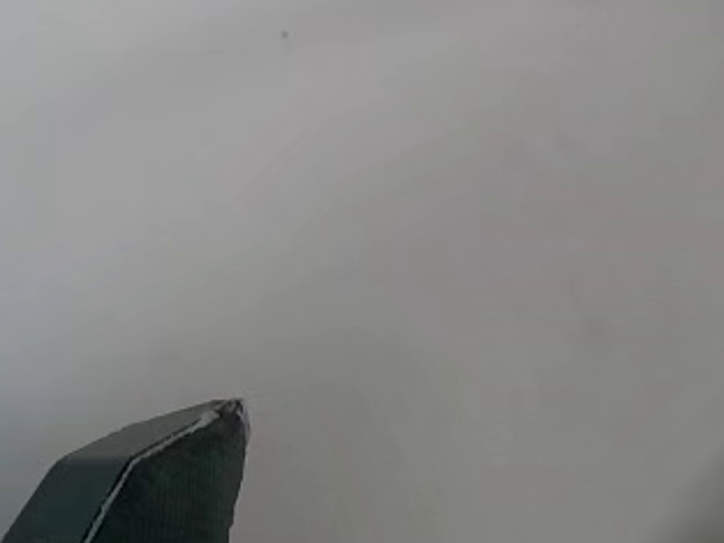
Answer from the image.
What is the depth value of the spot at <489, 493> in centimeters? Roughly is fine. Answer in JSON.
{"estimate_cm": 12}

What is the depth value of the spot at <563, 114> in centimeters? Roughly is fine. Answer in JSON.
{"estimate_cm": 15}

What is the depth value of the spot at <521, 541> in centimeters? Roughly is fine. Answer in JSON.
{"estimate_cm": 11}

What is the depth value of the spot at <607, 451> in centimeters? Roughly is fine. Answer in JSON.
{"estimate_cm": 12}

What is the depth value of the spot at <695, 407> in centimeters? Roughly is fine. Answer in JSON.
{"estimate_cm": 12}

What is the depth value of the spot at <660, 532> in centimeters? Roughly is fine. Answer in JSON.
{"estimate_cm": 11}

The spot at <521, 541> and the spot at <563, 114>: distance in centimeters? Roughly is fine. Answer in JSON.
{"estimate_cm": 7}

